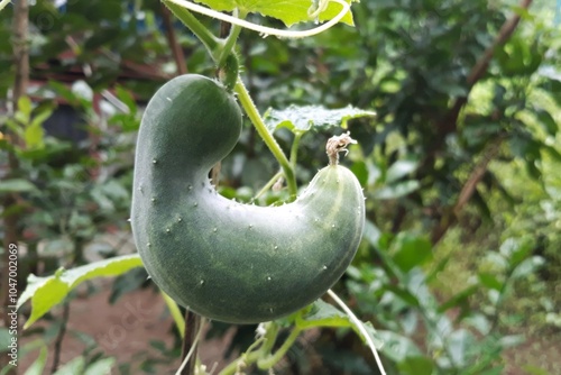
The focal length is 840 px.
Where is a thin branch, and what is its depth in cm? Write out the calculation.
Position in the image: (467, 191)
Endpoints: (433, 244), (502, 137)
Size in pixels = √((502 - 433)² + (244 - 137)²) = 127 px
Actual size ≈ 15.2 cm
Distance from the camera = focal length · actual size / size in pixels = 840 · 15.2 / 127 = 100.5 cm
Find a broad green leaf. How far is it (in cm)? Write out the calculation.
Position in the image: (69, 282)
Endpoints: (17, 305), (138, 255)
Size in pixels = √((138 - 17)² + (305 - 255)²) = 131 px
Actual size ≈ 7.9 cm
Distance from the camera = focal length · actual size / size in pixels = 840 · 7.9 / 131 = 50.7 cm
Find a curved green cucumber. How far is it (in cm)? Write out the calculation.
Position in the image: (228, 230)
Endpoints: (140, 127), (318, 298)
Size in pixels = √((318 - 140)² + (298 - 127)²) = 247 px
Actual size ≈ 11.7 cm
Distance from the camera = focal length · actual size / size in pixels = 840 · 11.7 / 247 = 39.8 cm
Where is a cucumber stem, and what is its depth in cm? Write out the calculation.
Position in the image: (266, 136)
Endpoints: (237, 82), (296, 192)
Size in pixels = √((296 - 237)² + (192 - 82)²) = 125 px
Actual size ≈ 6.5 cm
Distance from the camera = focal length · actual size / size in pixels = 840 · 6.5 / 125 = 43.7 cm
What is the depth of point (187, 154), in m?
0.404
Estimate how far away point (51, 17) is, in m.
0.908
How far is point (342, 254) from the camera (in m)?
0.411
